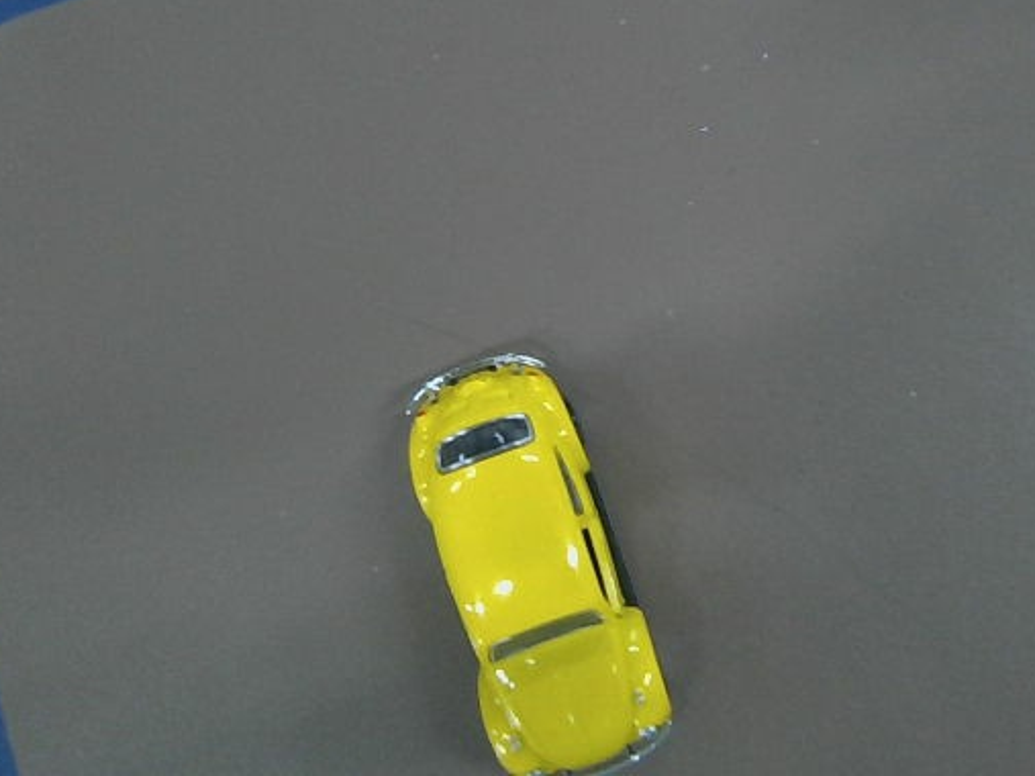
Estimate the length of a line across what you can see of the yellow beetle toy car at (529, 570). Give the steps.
Physical size ≈ 4.3 cm
Edge pixels: (453, 593), (614, 545)
Apparent size = √((614 − 453)² + (593 − 545)²) = 168 px
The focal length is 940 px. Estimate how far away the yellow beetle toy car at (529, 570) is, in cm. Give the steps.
Depth = focal length × physical size / apparent size = 940 × 4.3 / 168 = 24.1 cm
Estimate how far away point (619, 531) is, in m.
0.273
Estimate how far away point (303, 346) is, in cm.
28.4
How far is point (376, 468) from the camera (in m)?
0.277
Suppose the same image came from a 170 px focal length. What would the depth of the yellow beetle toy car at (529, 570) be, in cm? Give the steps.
Depth = focal length × physical size / apparent size = 170 × 4.3 / 168 = 4.4 cm
